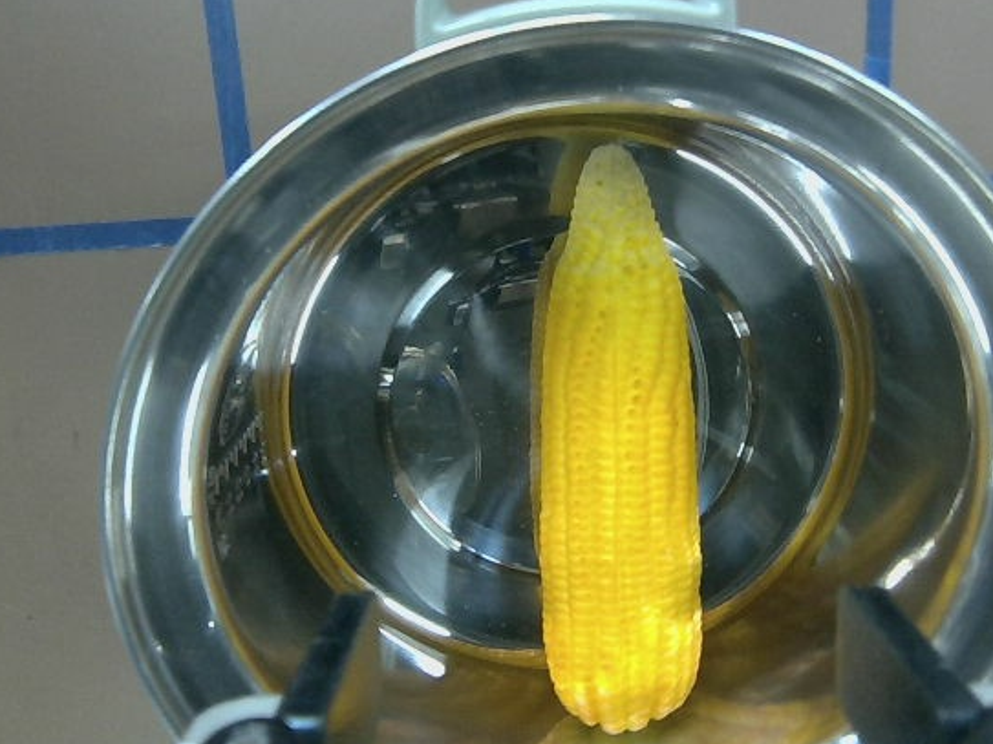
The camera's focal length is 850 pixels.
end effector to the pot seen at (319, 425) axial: 12.4 centimetres.
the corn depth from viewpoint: 24.2 centimetres.
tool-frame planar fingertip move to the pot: Left by 8.5 centimetres and up by 0.7 centimetres.
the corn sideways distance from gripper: Right by 1.0 centimetres.
